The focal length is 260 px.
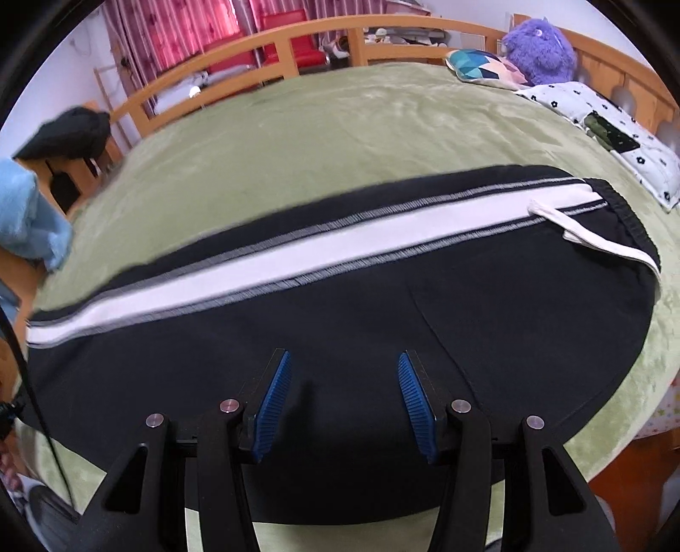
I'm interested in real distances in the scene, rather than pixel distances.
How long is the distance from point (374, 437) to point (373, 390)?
0.102ft

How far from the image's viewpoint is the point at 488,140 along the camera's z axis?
34.3 cm

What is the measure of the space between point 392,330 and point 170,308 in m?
0.211

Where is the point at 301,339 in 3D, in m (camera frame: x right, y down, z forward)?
(-0.031, 0.035, 0.184)

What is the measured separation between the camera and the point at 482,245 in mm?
193

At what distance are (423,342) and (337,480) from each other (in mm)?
104

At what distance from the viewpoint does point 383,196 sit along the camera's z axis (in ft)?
0.752

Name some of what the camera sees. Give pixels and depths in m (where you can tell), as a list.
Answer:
- white drawstring [595, 237]
- green bed cover [340, 127]: 0.415 m

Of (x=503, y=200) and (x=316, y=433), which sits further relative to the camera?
(x=503, y=200)

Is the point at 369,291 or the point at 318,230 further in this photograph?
the point at 318,230

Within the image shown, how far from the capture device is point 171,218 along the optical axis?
1.108 ft

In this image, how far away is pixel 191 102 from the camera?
703mm

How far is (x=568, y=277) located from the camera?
16.1cm

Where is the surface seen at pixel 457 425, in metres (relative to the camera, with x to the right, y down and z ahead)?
(0.035, 0.043, 0.069)

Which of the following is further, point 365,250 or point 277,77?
point 277,77

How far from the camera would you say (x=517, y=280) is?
0.173m

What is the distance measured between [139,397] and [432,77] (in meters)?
1.063

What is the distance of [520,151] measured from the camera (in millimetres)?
316
